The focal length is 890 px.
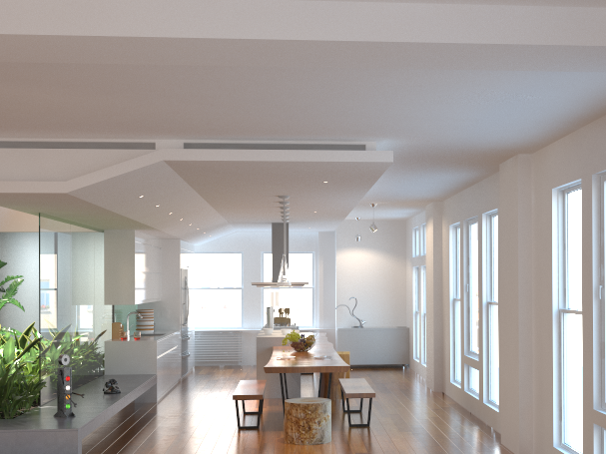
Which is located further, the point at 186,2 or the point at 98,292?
the point at 98,292

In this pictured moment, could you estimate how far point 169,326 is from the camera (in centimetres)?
1423

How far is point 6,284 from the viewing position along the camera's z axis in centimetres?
1241

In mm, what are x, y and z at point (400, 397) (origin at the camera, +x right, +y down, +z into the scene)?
(1320, 2308, 11813)

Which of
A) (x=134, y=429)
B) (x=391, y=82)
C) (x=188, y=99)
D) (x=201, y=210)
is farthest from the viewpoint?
(x=201, y=210)

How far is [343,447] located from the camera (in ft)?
27.2

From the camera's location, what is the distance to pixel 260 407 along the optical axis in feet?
31.1

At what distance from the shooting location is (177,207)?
10.1 meters

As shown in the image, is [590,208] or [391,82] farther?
[590,208]

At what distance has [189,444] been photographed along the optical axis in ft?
28.2

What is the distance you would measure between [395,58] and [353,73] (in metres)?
0.68

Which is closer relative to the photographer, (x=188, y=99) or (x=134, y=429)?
(x=188, y=99)

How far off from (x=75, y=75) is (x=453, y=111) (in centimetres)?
241

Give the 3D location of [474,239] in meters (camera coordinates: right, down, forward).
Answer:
(2.08, 0.15, 10.63)

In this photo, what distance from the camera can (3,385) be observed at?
8.01 meters

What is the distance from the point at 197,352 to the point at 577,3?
44.9 ft

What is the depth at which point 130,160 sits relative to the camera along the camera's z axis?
276 inches

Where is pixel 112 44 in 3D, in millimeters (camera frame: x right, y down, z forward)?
(-836, -802, 4032)

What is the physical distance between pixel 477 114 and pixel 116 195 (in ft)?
11.3

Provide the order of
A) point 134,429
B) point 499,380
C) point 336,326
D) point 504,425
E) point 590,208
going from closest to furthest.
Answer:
point 590,208
point 504,425
point 499,380
point 134,429
point 336,326

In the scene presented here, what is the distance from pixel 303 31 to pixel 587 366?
363 centimetres

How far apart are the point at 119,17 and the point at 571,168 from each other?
13.1 feet

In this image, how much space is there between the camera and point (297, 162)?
7.09 m
